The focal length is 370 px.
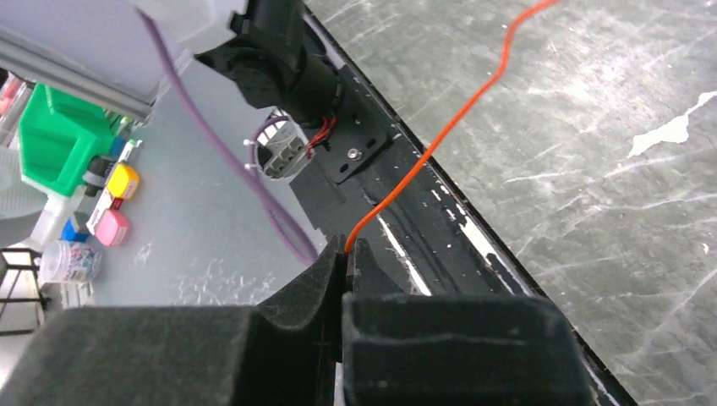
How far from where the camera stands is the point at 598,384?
22.7cm

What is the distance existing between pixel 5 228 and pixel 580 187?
0.810 meters

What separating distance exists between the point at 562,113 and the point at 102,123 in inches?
25.67

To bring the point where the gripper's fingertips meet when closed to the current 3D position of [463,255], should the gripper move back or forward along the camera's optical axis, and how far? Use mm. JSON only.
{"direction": "forward", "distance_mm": 138}

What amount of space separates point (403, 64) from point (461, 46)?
0.057 meters

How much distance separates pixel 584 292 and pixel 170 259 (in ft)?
1.498

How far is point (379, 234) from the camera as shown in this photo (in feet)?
1.064

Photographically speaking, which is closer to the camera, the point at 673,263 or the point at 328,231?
the point at 673,263

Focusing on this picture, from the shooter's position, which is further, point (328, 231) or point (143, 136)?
point (143, 136)

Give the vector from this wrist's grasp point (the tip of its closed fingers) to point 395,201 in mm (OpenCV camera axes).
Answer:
(33, -18, 179)

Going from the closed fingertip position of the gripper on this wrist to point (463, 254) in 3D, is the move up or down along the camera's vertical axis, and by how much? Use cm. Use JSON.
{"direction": "down", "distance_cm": 2.3}

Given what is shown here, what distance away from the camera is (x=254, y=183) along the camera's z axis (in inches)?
16.36

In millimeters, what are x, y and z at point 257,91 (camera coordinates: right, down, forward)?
(-90, -91, 305)

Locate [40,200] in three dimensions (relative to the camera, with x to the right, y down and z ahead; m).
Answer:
(-0.540, -0.002, 0.603)

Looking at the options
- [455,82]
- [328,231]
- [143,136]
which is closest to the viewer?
[455,82]

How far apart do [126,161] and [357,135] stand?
423 mm

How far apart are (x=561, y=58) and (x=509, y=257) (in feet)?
0.529

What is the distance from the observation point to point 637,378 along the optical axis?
0.219 metres

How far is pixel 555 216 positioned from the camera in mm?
262

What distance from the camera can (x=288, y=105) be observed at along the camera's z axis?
34.5 cm

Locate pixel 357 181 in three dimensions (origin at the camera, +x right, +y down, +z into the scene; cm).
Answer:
(-0.8, -1.9, 35.1)

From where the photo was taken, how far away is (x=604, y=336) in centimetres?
23.2

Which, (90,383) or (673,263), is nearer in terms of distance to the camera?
(90,383)

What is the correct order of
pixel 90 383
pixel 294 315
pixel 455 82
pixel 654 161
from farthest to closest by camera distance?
pixel 455 82 > pixel 654 161 > pixel 294 315 > pixel 90 383

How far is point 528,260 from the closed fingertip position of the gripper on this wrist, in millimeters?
170

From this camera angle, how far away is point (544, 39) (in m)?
0.296

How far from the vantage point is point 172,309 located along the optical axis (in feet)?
0.115
